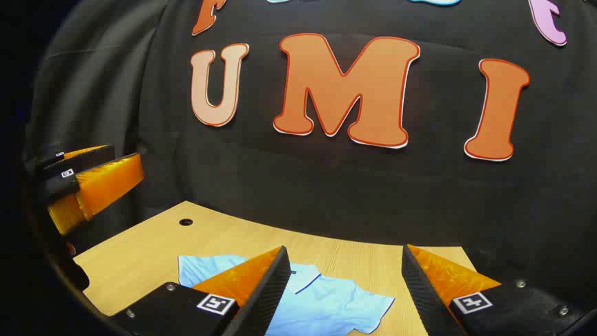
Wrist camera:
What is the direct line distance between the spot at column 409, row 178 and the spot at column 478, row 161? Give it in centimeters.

18.8

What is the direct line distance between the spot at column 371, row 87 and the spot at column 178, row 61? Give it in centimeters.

73.2

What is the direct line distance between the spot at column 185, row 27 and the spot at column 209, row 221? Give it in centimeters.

86.1

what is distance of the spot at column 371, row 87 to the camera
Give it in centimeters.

46.6

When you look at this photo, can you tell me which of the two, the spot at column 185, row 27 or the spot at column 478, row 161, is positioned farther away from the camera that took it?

spot at column 185, row 27

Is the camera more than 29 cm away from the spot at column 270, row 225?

yes

